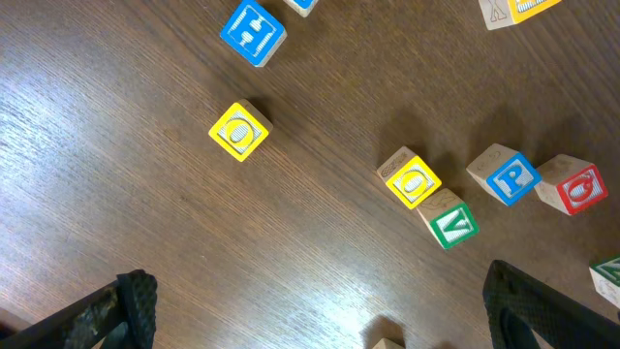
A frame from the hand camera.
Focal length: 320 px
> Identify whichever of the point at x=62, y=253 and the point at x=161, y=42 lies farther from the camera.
the point at x=62, y=253
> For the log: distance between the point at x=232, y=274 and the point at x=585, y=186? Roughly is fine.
around 29 cm
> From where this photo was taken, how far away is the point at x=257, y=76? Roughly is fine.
around 23 cm
